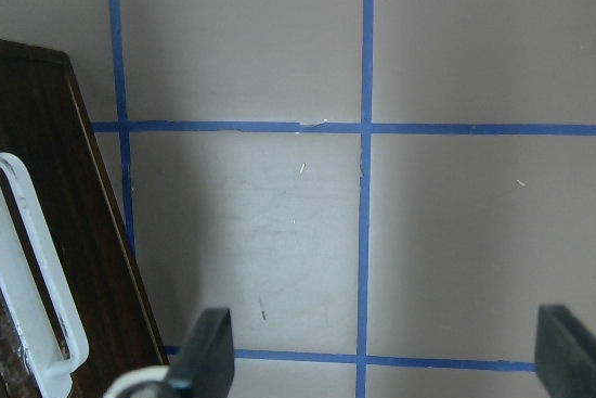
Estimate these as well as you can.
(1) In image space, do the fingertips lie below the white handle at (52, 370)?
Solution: no
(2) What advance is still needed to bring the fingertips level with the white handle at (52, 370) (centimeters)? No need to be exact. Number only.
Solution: 16
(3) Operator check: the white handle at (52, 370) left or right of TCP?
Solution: left
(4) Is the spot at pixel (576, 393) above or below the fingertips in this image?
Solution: below
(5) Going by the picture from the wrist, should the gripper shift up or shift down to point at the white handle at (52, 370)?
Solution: down
